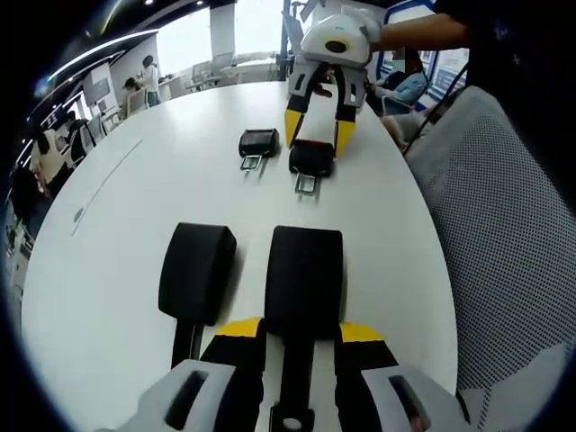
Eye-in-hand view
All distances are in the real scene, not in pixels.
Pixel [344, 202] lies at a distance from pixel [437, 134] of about 20.0 centimetres.
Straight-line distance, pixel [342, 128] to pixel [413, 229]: 14.4 centimetres.
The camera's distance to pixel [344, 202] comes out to 19.5 centimetres.
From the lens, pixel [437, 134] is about 20.0 centimetres away.
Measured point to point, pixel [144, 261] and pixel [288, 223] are 15.8 centimetres apart.
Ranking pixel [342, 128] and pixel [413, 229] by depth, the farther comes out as pixel [342, 128].
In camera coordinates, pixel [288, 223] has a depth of 17.8 centimetres.
